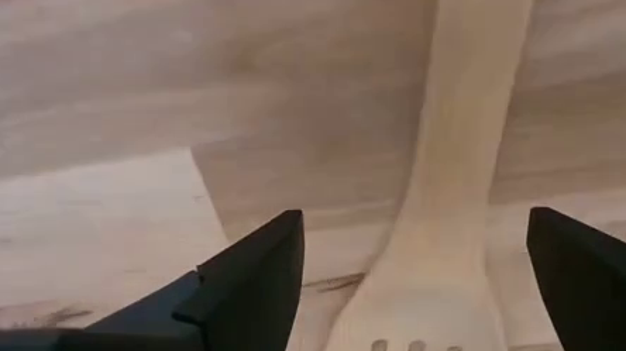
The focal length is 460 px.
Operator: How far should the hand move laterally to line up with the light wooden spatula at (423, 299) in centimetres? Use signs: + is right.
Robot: 0.4
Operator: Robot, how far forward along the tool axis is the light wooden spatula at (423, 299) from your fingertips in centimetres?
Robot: 2.0
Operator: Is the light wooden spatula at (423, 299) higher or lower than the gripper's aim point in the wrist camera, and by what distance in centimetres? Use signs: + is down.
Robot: 3.8
